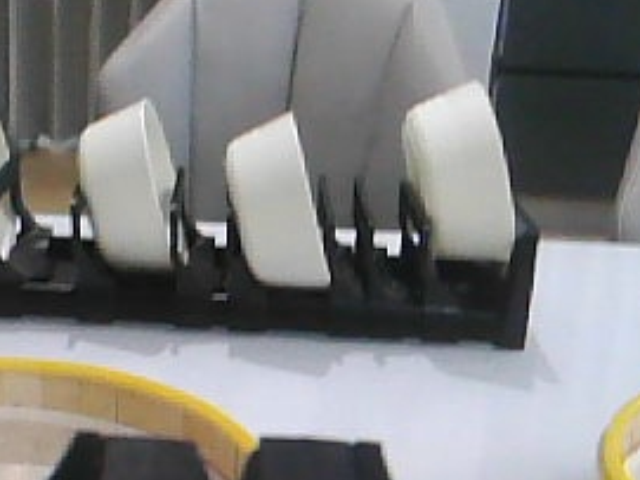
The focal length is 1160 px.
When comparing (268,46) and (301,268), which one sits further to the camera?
(268,46)

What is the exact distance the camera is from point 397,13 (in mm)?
1617

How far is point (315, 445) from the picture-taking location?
0.365 feet

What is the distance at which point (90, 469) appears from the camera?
104 millimetres

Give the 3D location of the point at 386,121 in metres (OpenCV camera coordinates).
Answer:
(0.088, -0.158, 1.569)

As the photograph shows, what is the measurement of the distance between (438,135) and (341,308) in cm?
12.2

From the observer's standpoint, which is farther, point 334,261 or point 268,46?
point 268,46

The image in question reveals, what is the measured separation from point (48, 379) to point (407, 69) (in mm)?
1134

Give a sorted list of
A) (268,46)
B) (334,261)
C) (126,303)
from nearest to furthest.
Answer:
(126,303), (334,261), (268,46)

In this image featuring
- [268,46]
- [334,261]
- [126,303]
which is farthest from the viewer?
[268,46]

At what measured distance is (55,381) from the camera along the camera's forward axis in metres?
0.501

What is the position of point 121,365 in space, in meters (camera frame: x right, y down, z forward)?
(-0.114, 0.072, 0.660)

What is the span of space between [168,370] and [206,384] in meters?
0.027

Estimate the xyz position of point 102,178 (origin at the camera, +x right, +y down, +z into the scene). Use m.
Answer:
(-0.135, -0.038, 0.712)

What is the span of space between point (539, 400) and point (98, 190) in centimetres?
29.2

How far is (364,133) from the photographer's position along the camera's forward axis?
5.228ft

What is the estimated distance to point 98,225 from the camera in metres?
0.716

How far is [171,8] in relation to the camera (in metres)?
1.625

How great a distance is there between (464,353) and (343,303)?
3.14 inches

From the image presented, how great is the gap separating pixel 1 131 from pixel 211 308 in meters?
0.201

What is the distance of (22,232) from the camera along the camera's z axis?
31.12 inches

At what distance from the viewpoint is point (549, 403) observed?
0.663 meters
